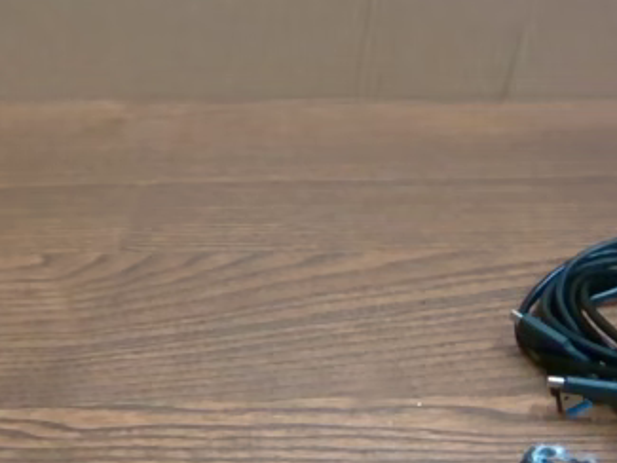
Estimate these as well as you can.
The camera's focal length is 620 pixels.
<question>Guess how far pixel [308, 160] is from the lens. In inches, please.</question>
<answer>~19.6 in</answer>
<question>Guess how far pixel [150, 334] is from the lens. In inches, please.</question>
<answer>~12.3 in</answer>
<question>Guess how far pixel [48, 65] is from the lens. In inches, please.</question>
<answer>~21.6 in</answer>
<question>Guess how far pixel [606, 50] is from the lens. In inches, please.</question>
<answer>~25.1 in</answer>
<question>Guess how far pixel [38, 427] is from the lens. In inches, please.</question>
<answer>~10.1 in</answer>
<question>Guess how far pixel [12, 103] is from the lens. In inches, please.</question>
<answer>~21.7 in</answer>
